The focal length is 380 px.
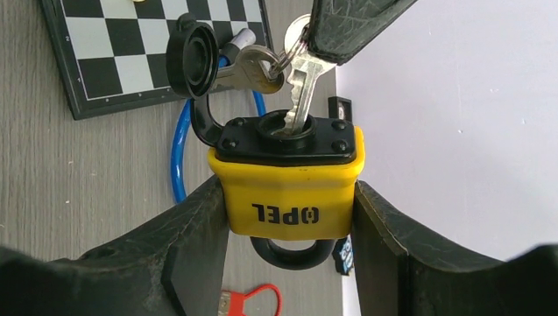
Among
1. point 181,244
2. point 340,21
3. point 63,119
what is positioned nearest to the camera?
point 181,244

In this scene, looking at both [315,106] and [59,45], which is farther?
[315,106]

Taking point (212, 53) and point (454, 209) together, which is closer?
point (212, 53)

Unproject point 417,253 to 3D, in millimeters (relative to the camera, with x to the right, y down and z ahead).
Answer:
(28, 19, 75)

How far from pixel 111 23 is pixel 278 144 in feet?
1.022

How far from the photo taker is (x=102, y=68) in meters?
0.348

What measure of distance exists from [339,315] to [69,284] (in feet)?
2.552

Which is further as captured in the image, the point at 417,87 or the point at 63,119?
the point at 417,87

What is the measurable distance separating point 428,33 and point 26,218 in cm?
68.8

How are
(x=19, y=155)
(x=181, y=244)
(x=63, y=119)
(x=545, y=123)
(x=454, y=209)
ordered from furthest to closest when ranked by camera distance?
1. (x=454, y=209)
2. (x=545, y=123)
3. (x=63, y=119)
4. (x=19, y=155)
5. (x=181, y=244)

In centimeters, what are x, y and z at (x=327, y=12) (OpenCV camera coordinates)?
(1.4, -4.3, 10.9)

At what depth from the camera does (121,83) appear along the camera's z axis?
36.2cm

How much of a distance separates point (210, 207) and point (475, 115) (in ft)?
2.184

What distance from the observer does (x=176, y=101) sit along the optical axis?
44.0 centimetres

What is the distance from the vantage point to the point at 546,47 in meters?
0.593

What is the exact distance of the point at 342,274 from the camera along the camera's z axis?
29.58 inches

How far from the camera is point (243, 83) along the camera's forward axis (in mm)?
134

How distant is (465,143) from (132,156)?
558 millimetres

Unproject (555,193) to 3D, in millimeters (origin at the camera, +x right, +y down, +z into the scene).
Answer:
(449, 58, 589)

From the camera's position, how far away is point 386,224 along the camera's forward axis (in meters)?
0.093

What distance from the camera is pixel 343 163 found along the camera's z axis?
0.114m

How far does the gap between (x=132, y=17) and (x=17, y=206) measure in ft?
0.648

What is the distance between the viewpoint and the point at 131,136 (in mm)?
393
